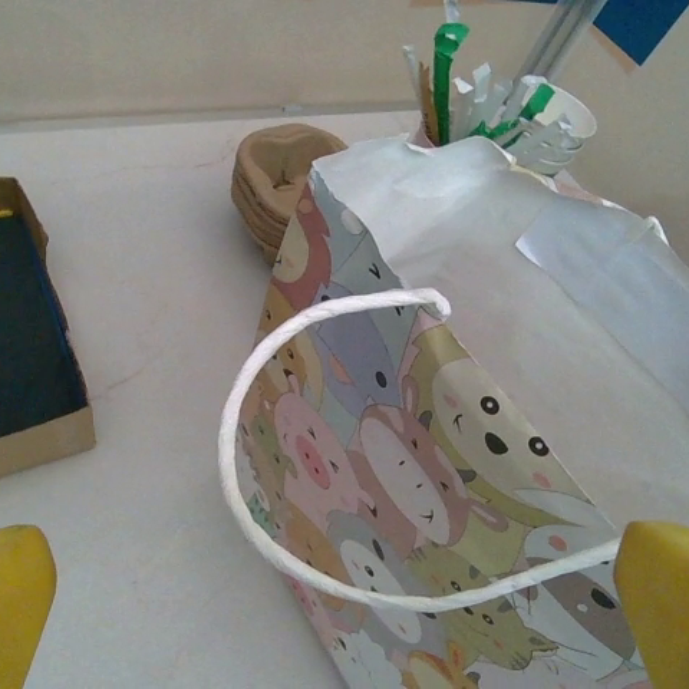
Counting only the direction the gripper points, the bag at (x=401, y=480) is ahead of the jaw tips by 92 millimeters.
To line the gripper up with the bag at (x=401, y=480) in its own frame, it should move 25 millimeters right and 59 millimeters down.
